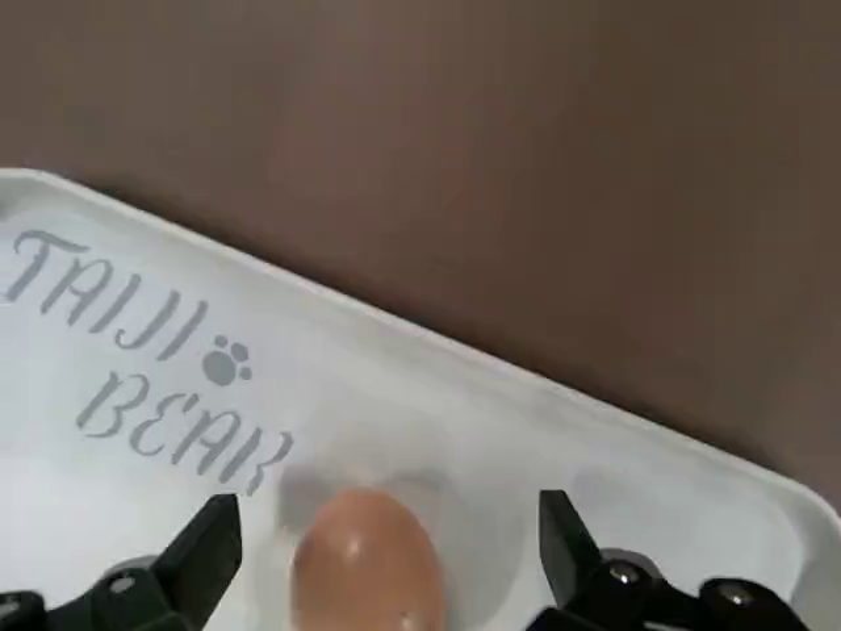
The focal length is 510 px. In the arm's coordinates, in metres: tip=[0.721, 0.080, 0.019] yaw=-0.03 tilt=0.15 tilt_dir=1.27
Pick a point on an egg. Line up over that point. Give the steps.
Egg: pixel (365, 571)
Going straight down, the gripper lands at: (394, 496)
Gap right in the picture ≈ -0.008 m
Gap up in the picture ≈ -0.014 m
Picture right, in the arm's axes = (cos(yaw), sin(yaw)) = (cos(-0.03), sin(-0.03)) = (1.000, -0.030)
Picture up, in the arm's axes = (-sin(yaw), cos(yaw)) = (0.030, 1.000)
Move = gap right · picture right + gap up · picture up = -0.008 · (1.000, -0.030) + (-0.014) · (0.030, 1.000) = (-0.008, -0.014) m
New position = tip + move = (0.721, 0.080) + (-0.008, -0.014) = (0.713, 0.066) m
Length of the move = √((-0.008)² + (-0.014)²) = 0.016 m
Lined up before the move (within 0.02 m)? 0.016 < 0.02, so yes
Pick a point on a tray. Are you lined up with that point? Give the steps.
Tray: pixel (179, 371)
Going straight down, the gripper lands at: (394, 496)
Gap right in the picture ≈ -0.069 m
Gap up in the picture ≈ 0.038 m
Picture right, in the arm's axes = (cos(yaw), sin(yaw)) = (cos(-0.03), sin(-0.03)) = (1.000, -0.030)
Picture up, in the arm's axes = (-sin(yaw), cos(yaw)) = (0.030, 1.000)
Move = gap right · picture right + gap up · picture up = -0.069 · (1.000, -0.030) + 0.038 · (0.030, 1.000) = (-0.068, 0.040) m
New position = tip + move = (0.721, 0.080) + (-0.068, 0.040) = (0.653, 0.120) m
Length of the move = √((-0.068)² + 0.040²) = 0.079 m
Lined up (within 0.02 m)? 0.079 ≥ 0.02, so no
